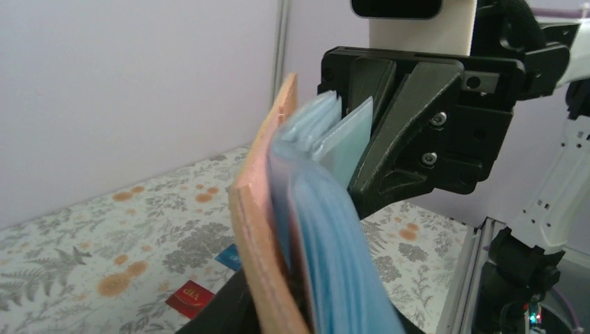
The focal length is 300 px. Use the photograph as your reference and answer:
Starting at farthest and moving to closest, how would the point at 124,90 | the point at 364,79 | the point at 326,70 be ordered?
1. the point at 124,90
2. the point at 326,70
3. the point at 364,79

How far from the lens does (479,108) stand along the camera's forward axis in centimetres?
15.1

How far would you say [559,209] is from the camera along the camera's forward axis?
0.412m

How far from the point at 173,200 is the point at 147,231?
0.114m

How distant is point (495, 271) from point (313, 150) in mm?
573

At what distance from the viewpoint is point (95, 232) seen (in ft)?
1.879

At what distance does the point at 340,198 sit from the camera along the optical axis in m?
0.077

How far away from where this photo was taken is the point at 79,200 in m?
0.645

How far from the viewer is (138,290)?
47.1 centimetres

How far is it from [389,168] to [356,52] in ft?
0.240

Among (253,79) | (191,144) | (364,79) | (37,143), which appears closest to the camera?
(364,79)

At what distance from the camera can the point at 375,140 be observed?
11.7 cm

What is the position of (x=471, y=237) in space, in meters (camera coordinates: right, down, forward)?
(0.416, 0.169, 0.709)

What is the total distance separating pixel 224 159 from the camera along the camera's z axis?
91.9cm

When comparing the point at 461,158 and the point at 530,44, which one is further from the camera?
the point at 530,44

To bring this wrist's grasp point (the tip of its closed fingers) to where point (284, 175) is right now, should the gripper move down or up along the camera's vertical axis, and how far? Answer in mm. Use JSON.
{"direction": "up", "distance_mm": 32}

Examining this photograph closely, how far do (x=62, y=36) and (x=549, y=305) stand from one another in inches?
39.42

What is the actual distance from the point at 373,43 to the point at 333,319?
0.154 meters

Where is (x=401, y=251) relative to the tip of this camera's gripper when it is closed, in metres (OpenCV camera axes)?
(0.221, 0.145, 0.537)

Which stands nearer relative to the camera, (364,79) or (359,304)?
(359,304)

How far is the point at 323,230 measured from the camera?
0.070 metres

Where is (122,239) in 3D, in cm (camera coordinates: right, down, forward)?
(-32.9, 13.8, 56.7)

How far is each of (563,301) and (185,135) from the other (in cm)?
89.7

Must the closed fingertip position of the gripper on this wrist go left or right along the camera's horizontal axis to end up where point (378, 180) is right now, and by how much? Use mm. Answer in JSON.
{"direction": "right", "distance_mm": 29}

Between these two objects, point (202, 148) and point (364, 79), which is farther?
point (202, 148)

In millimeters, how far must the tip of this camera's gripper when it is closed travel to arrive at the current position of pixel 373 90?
85

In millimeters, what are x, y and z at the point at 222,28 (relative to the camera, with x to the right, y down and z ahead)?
(-196, -363, 792)
